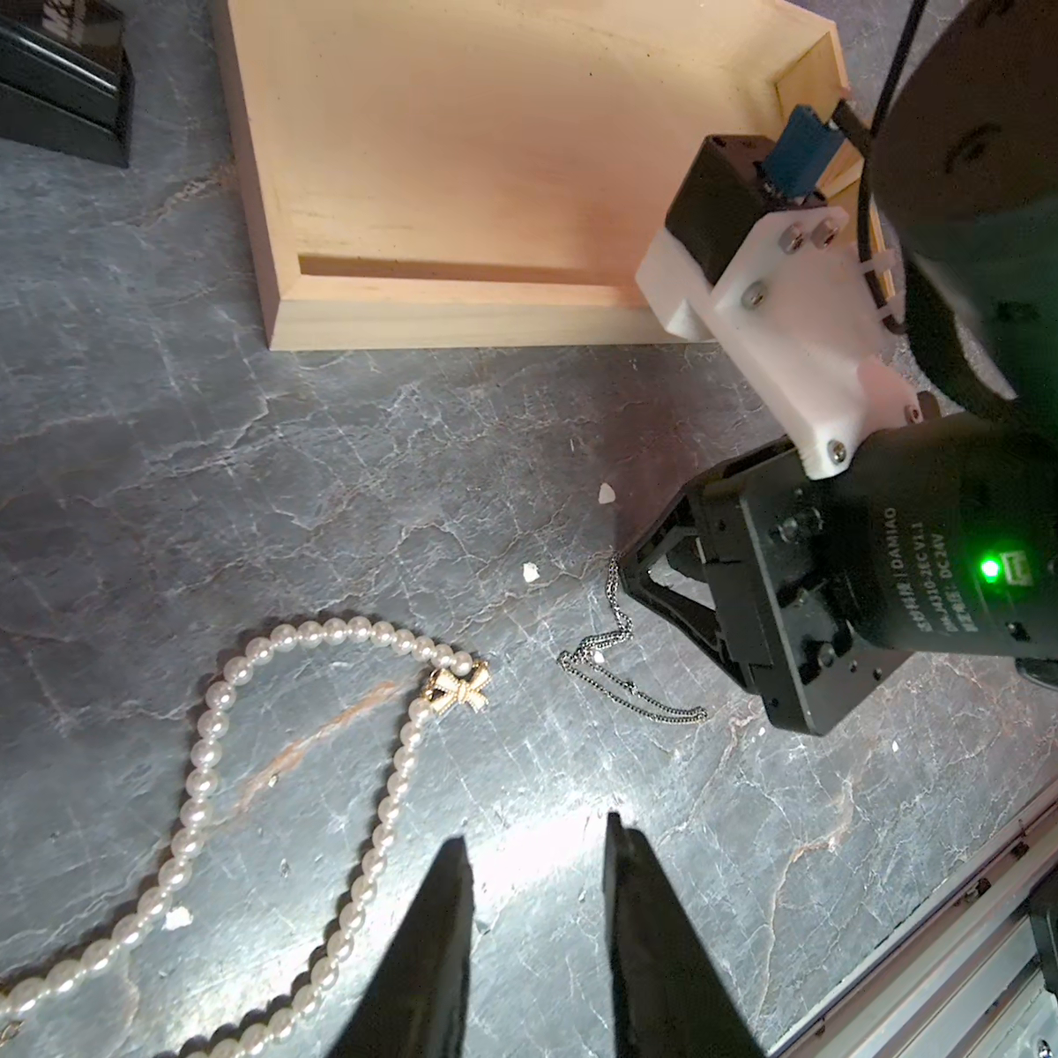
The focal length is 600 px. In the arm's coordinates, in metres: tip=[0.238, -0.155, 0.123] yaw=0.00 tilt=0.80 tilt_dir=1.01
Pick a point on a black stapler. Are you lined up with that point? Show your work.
Black stapler: pixel (6, 68)
Going straight down, the gripper lands at: (375, 751)
Error right in the picture: about -0.106 m
Error up in the picture: about 0.165 m
Picture right, in the arm's axes = (cos(yaw), sin(yaw)) = (cos(0.00), sin(0.00)) = (1.000, 0.000)
Picture up, in the arm's axes = (-sin(yaw), cos(yaw)) = (0.000, 1.000)
Move = error right * picture right + error up * picture up = -0.106 * (1.000, 0.000) + 0.165 * (0.000, 1.000) = (-0.106, 0.165) m
New position = tip + move = (0.238, -0.155) + (-0.106, 0.165) = (0.132, 0.010) m
Length of the move = sqrt((-0.106)^2 + 0.165^2) = 0.196 m
Lined up (within 0.02 m)? 0.196 >= 0.02, so no
